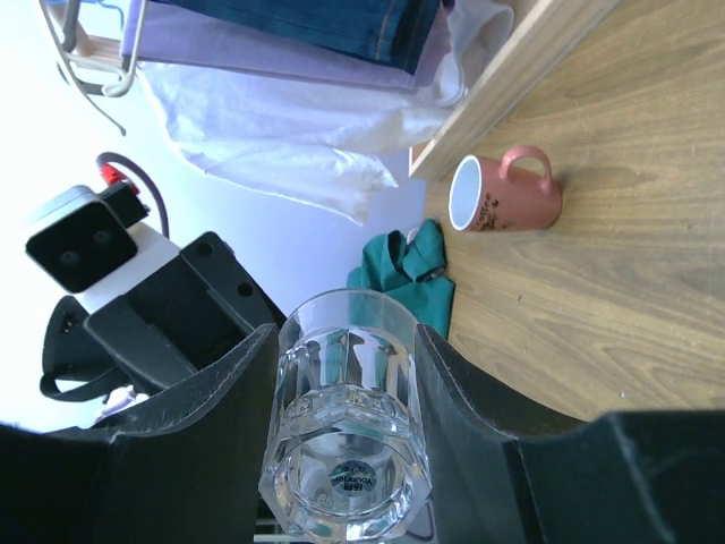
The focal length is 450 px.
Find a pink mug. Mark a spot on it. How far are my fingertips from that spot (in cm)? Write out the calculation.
Where the fingertips would meet: pixel (347, 333), depth ≈ 14.9 cm
Pink mug: pixel (494, 195), depth ≈ 38.1 cm
Forward = object depth - fingertip depth = 38.1 - 14.9 = 23.2 cm
Right of the fingertips ≈ 11.7 cm
Down from the fingertips ≈ -8.7 cm
Distance = sqrt(forward^2 + right^2 + down^2) = sqrt(23.2^2 + 11.7^2 + (-8.7)^2) = 27.4 cm
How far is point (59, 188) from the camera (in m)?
0.729
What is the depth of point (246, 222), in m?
0.818
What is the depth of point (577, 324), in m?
0.373
